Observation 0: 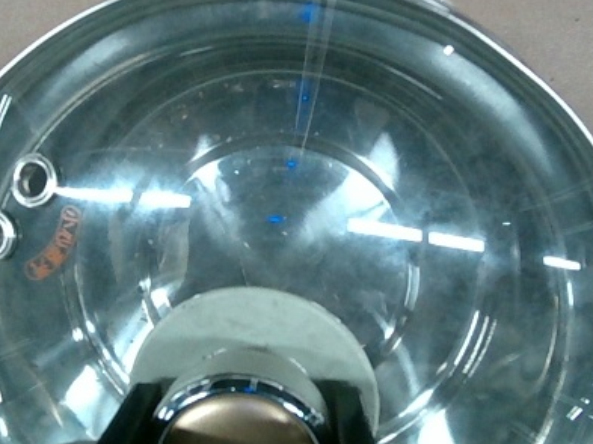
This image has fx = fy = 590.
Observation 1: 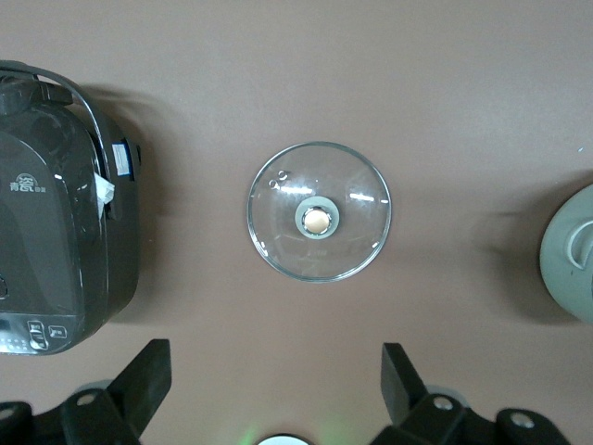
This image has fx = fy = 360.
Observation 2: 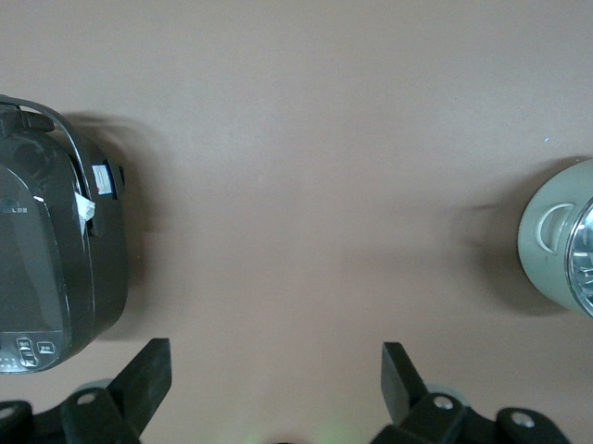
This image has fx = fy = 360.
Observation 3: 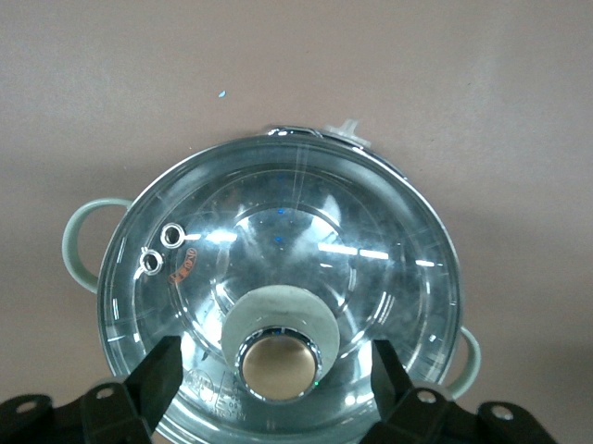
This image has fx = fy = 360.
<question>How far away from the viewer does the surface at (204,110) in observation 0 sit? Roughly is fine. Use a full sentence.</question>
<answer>The distance from the camera to the surface at (204,110) in observation 0 is 186 mm.</answer>
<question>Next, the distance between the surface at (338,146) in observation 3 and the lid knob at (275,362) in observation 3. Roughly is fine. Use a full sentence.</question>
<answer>The real-world distance between the surface at (338,146) in observation 3 and the lid knob at (275,362) in observation 3 is approximately 130 mm.</answer>
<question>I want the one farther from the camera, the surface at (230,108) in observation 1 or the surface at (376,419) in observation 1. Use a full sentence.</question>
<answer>Checking the surface at (230,108) in observation 1 against the surface at (376,419) in observation 1, the farther from the camera turns out to be the surface at (376,419) in observation 1.</answer>
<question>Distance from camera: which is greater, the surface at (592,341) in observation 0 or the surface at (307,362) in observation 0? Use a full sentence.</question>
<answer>Of the surface at (592,341) in observation 0 and the surface at (307,362) in observation 0, the one farther from the camera is the surface at (592,341) in observation 0.</answer>
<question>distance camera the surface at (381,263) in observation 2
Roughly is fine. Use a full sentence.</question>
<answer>Relative to the camera, the surface at (381,263) in observation 2 sits at a depth of 632 mm.</answer>
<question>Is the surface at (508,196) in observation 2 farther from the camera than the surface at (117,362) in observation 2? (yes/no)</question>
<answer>No.</answer>
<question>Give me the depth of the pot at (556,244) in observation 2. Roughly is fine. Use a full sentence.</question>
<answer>Along the camera's viewing axis, the pot at (556,244) in observation 2 is 485 mm out.</answer>
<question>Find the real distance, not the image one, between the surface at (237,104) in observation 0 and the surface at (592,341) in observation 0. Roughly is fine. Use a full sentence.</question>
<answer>The surface at (237,104) in observation 0 and the surface at (592,341) in observation 0 sit about 137 mm from each other.</answer>
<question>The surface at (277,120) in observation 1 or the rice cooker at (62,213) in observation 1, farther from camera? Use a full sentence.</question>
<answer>Given the surface at (277,120) in observation 1 and the rice cooker at (62,213) in observation 1, the farther one from the lens is the surface at (277,120) in observation 1.</answer>
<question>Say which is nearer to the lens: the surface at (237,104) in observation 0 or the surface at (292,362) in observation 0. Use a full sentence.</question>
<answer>When the surface at (237,104) in observation 0 and the surface at (292,362) in observation 0 are compared by distance to the camera, the closer is the surface at (292,362) in observation 0.</answer>
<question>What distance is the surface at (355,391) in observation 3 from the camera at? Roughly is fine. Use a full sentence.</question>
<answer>The camera sees the surface at (355,391) in observation 3 at a depth of 258 mm.</answer>
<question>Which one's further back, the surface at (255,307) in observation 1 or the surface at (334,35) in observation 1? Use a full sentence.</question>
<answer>Between the surface at (255,307) in observation 1 and the surface at (334,35) in observation 1, the greater distance from the camera belongs to the surface at (255,307) in observation 1.</answer>
